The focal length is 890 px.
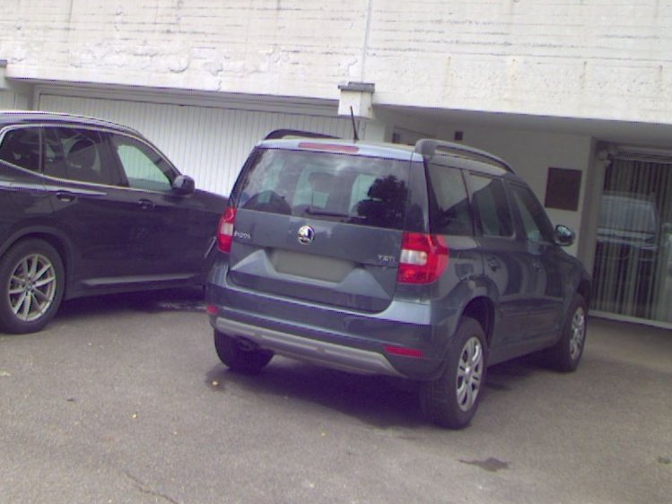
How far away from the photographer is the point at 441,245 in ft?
16.9

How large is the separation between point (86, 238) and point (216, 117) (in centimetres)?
425

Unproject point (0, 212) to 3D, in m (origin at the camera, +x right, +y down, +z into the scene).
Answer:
(-2.41, -0.26, 6.12)

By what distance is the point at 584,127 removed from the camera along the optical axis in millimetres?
9290

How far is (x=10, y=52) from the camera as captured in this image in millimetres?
11454

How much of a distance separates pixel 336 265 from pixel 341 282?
4.9 inches

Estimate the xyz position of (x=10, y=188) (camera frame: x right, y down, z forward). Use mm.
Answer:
(-2369, -438, 6201)

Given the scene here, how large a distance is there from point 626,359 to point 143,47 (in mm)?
6328

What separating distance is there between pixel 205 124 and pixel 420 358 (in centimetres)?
654

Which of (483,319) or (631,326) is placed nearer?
(483,319)

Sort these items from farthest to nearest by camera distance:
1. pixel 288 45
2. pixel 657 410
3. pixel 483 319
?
1. pixel 288 45
2. pixel 657 410
3. pixel 483 319

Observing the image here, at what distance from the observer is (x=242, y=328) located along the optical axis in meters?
5.50

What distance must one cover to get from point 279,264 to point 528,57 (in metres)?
4.27

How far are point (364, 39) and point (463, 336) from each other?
15.6 ft

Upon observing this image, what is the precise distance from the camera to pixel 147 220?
7535mm

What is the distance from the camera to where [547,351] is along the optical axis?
751 cm

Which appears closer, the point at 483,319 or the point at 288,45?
the point at 483,319

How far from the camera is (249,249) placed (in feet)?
18.5

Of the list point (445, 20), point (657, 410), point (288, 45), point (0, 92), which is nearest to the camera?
point (657, 410)

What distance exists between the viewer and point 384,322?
509cm

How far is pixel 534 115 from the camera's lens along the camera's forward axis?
8683 mm

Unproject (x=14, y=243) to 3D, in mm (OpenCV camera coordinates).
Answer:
(-2340, -51, 6232)

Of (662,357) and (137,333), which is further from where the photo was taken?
(662,357)
